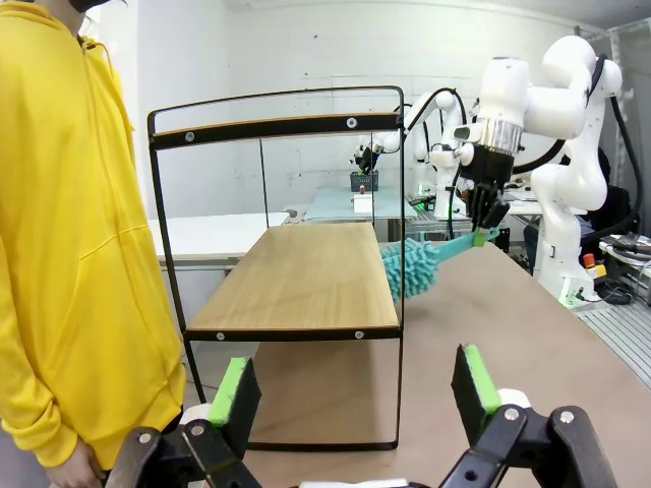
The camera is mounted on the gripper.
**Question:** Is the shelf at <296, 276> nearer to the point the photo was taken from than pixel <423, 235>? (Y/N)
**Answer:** Y

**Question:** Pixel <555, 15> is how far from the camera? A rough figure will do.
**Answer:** approx. 273 centimeters

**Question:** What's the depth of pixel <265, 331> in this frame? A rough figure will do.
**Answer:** approx. 32 centimeters

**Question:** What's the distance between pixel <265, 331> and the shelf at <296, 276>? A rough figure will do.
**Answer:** approx. 13 centimeters

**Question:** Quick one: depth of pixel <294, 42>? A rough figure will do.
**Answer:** approx. 311 centimeters

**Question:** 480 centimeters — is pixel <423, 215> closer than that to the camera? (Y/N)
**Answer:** Y

